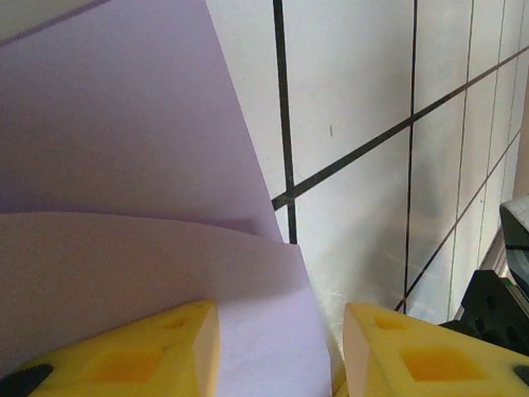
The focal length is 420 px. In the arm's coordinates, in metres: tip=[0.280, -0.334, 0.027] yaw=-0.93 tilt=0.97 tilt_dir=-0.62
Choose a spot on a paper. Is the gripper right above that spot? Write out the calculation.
Paper: pixel (106, 111)
Going straight down, the gripper lands at: (223, 299)
Offset right in the image ≈ -0.026 m
Offset up in the image ≈ 0.048 m
Image right, in the arm's axes = (cos(yaw), sin(yaw)) = (cos(-0.93), sin(-0.93)) = (0.598, -0.802)
Image up, in the arm's axes = (-sin(yaw), cos(yaw)) = (0.802, 0.598)
Move = offset right × image right + offset up × image up = -0.026 × (0.598, -0.802) + 0.048 × (0.802, 0.598) = (0.023, 0.050) m
Target = tip + move = (0.280, -0.334) + (0.023, 0.050) = (0.303, -0.284) m
Length of the move = √(0.023² + 0.050²) = 0.055 m
Lined up (within 0.02 m)? 0.055 ≥ 0.02, so no
